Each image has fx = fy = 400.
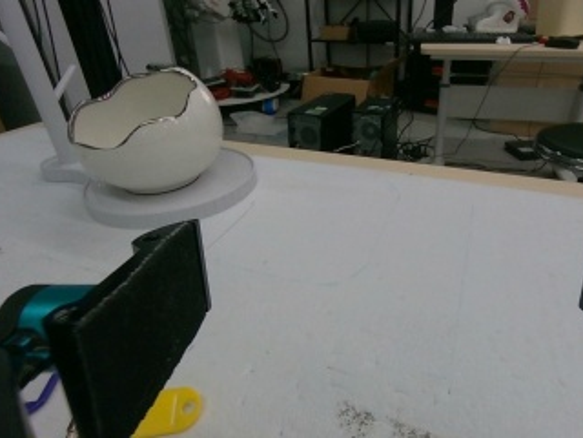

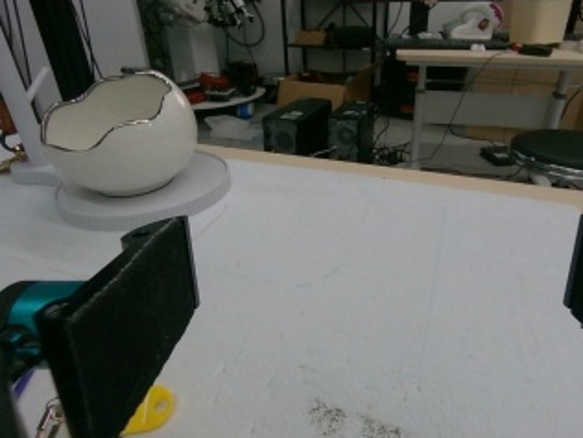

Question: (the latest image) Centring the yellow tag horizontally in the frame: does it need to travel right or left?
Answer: right

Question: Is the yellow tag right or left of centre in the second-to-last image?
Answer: left

